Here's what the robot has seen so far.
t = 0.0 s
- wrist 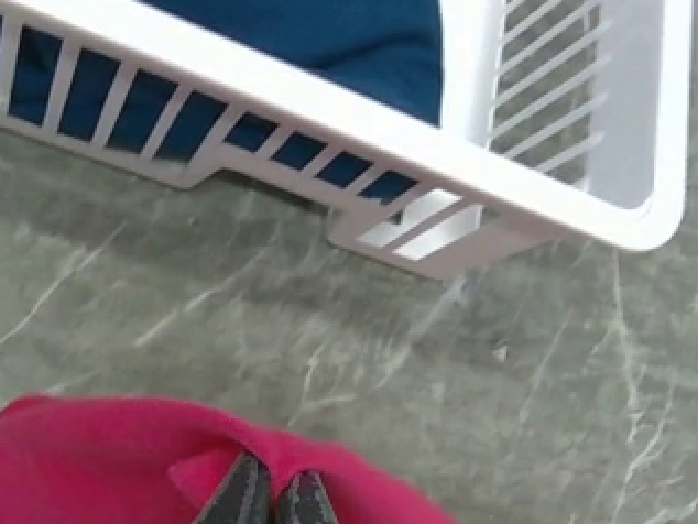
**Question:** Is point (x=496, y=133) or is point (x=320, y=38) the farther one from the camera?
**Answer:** point (x=496, y=133)

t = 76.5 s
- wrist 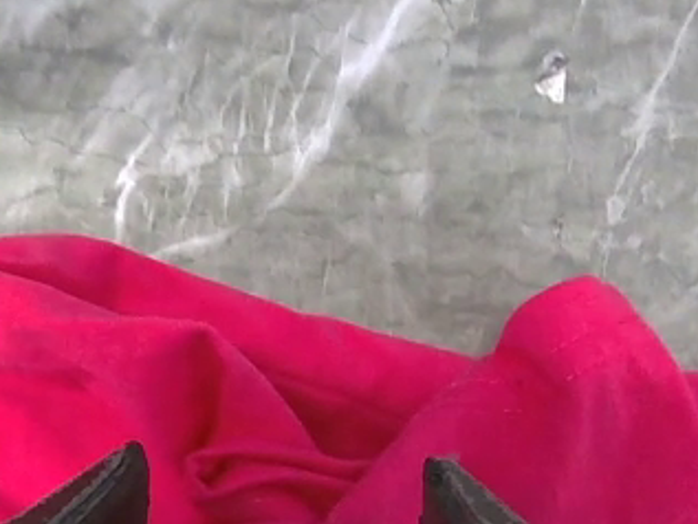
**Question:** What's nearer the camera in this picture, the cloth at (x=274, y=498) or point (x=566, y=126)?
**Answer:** cloth at (x=274, y=498)

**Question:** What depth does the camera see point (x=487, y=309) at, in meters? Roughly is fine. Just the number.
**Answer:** 0.22

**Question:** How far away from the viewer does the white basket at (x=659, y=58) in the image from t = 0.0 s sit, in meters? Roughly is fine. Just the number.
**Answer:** 0.37

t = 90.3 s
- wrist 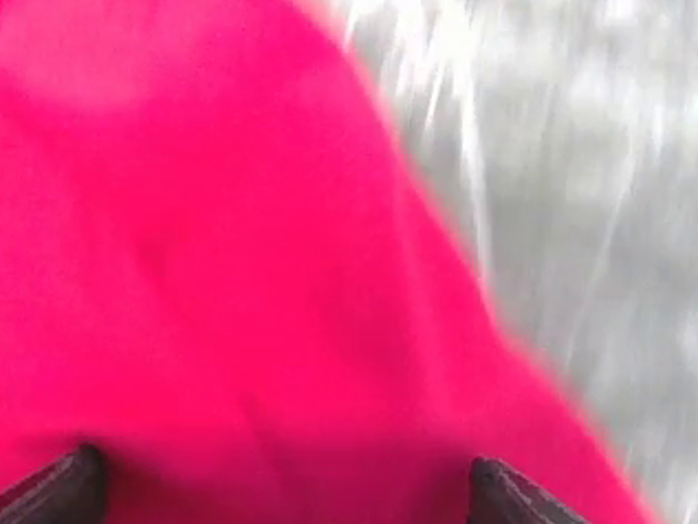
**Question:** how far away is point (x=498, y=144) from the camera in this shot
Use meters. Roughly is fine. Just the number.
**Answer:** 0.17

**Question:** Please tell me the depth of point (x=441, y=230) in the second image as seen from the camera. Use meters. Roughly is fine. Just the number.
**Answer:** 0.22

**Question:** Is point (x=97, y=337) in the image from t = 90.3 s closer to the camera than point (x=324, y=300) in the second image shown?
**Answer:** yes

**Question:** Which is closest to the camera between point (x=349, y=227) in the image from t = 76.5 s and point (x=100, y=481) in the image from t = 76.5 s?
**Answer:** point (x=100, y=481) in the image from t = 76.5 s

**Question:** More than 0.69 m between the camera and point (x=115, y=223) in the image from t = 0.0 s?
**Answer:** no

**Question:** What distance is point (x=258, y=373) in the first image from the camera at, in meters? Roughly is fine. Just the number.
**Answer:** 0.40

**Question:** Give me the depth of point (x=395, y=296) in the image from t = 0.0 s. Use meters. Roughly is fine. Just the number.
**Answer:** 0.45

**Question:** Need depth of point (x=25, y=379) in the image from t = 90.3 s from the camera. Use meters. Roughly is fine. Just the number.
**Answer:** 0.13

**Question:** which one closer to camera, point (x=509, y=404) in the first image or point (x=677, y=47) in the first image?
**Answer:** point (x=677, y=47) in the first image

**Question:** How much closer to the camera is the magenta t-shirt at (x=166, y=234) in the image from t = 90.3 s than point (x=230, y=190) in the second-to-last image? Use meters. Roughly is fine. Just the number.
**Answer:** 0.07

